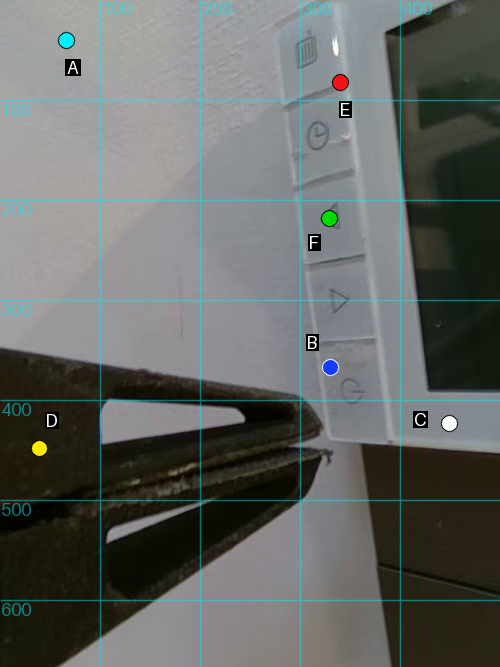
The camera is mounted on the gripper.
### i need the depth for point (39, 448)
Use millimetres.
75 mm

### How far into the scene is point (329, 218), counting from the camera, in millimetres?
134 mm

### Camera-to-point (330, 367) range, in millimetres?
139 mm

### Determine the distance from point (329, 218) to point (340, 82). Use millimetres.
26 mm

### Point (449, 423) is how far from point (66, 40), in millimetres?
177 mm

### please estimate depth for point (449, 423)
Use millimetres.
121 mm

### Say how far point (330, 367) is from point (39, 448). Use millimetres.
77 mm

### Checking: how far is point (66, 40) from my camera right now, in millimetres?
215 mm

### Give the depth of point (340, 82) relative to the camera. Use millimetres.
127 mm

